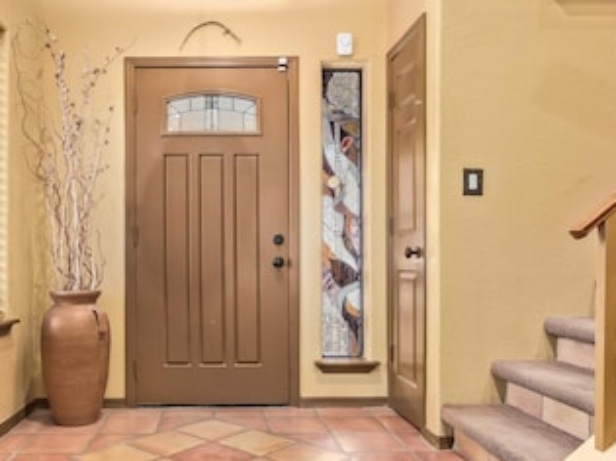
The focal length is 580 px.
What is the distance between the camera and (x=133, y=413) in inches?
124

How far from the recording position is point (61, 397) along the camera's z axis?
2.80 metres

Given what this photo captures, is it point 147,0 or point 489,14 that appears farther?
point 147,0

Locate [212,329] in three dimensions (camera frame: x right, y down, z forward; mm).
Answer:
(-584, 591, 3366)

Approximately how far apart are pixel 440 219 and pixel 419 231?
0.67ft

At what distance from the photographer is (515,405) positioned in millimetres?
2690

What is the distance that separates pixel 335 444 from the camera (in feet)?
8.96

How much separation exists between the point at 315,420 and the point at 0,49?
8.46ft

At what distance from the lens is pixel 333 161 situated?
372cm

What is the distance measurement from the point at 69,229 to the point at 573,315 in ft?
8.55

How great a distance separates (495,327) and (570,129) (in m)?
0.98

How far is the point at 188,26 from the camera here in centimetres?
343

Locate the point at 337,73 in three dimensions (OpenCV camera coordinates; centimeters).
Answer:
(15, -96, 366)

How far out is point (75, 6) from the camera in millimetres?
3326

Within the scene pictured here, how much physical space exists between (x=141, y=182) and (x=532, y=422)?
2330 millimetres

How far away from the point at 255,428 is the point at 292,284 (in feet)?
2.88

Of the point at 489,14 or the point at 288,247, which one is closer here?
the point at 489,14

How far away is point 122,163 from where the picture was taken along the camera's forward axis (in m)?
3.32

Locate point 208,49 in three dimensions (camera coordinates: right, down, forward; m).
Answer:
(-0.61, -1.07, 3.44)

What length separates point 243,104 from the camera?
11.4ft
